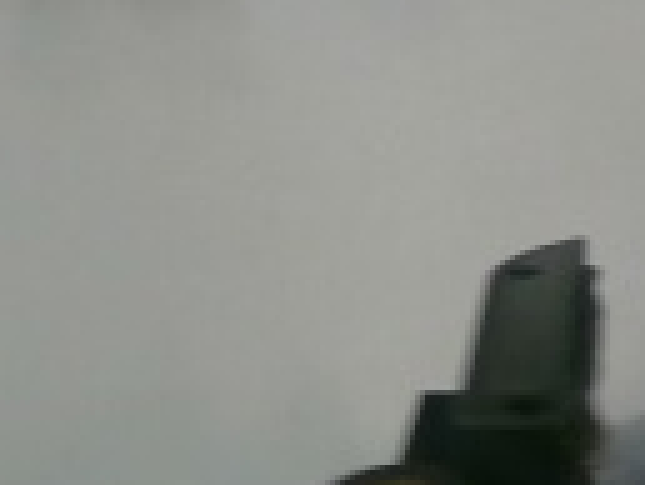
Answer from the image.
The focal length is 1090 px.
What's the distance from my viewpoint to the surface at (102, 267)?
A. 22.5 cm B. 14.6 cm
A.
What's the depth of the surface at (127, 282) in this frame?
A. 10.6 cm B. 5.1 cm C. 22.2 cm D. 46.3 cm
C.
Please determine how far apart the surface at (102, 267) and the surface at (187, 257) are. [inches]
0.7 in
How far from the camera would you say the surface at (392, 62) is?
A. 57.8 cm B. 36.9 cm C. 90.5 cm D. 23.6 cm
D.
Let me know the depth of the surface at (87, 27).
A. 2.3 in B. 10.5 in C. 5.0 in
B.
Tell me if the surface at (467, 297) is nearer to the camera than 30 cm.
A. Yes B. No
A.
